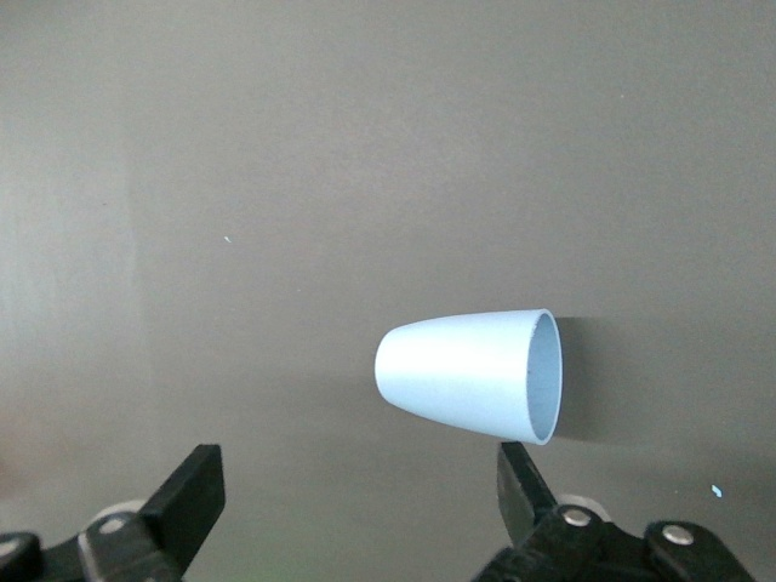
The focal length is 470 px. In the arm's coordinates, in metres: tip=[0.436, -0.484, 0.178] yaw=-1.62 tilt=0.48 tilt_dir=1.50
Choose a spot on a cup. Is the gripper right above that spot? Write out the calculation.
Cup: at (480, 372)
Going straight down, the gripper lands at: (466, 391)
Offset right in the image ≈ 0.008 m
Offset up in the image ≈ 0.012 m
Image right, in the arm's axes = (cos(yaw), sin(yaw)) = (cos(-1.62), sin(-1.62)) = (-0.049, -0.999)
Image up, in the arm's axes = (-sin(yaw), cos(yaw)) = (0.999, -0.049)
Move = offset right * image right + offset up * image up = 0.008 * (-0.049, -0.999) + 0.012 * (0.999, -0.049) = (0.012, -0.009) m
New position = tip + move = (0.436, -0.484) + (0.012, -0.009) = (0.448, -0.493) m
Distance to move = sqrt(0.012^2 + (-0.009)^2) = 0.015 m
Lined up (within 0.02 m)? 0.015 < 0.02, so yes
